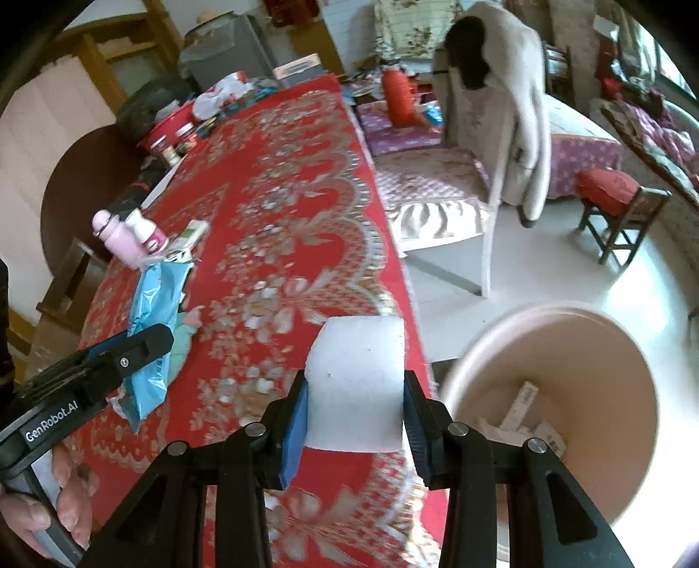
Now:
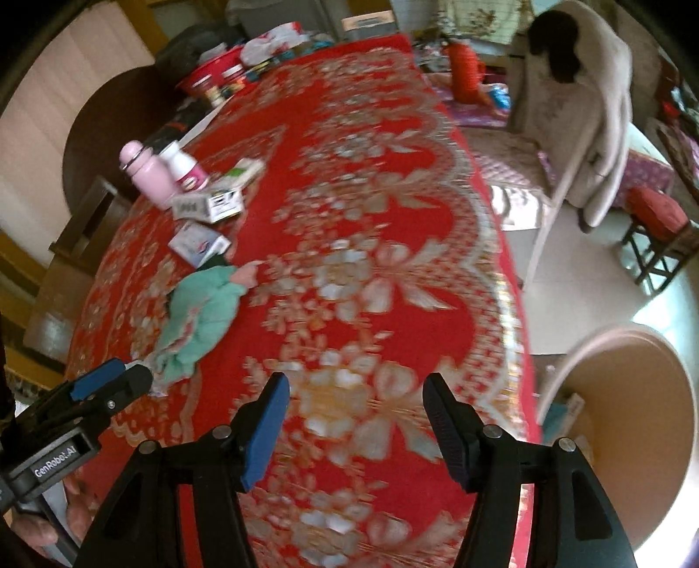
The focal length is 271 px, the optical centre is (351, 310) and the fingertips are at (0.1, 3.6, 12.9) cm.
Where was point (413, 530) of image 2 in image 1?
[323, 503]
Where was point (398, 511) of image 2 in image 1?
[310, 487]
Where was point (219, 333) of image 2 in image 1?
[179, 364]
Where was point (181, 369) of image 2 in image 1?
[155, 397]
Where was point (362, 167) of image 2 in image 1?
[280, 216]
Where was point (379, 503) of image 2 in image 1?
[295, 482]
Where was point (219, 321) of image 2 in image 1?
[177, 354]
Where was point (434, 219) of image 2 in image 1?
[329, 251]
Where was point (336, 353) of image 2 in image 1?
[256, 367]
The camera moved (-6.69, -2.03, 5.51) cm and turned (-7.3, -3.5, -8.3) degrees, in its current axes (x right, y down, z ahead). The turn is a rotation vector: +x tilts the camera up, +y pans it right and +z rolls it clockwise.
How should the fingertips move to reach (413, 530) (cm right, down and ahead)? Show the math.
Same point in image 1: (323, 503)
Lens distortion: too large to triangulate
Estimated depth ≈ 12.3 cm
Right of the camera ≈ 3.8 cm
Down from the camera ≈ 13.7 cm
From the fingertips = (right, down, depth) - fingertips = (3.8, 13.7, 12.3) - (0.1, 3.6, 12.9) = (3.7, 10.1, -0.6) cm
Would the fingertips close on that exact spot? no
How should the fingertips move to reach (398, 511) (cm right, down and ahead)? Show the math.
Same point in image 1: (310, 487)
Lens distortion: too large to triangulate
Estimated depth ≈ 13.2 cm
Right of the camera ≈ 2.9 cm
Down from the camera ≈ 12.5 cm
From the fingertips = (right, down, depth) - fingertips = (2.9, 12.5, 13.2) - (0.1, 3.6, 12.9) = (2.8, 8.9, 0.3) cm
Would the fingertips close on that exact spot? no
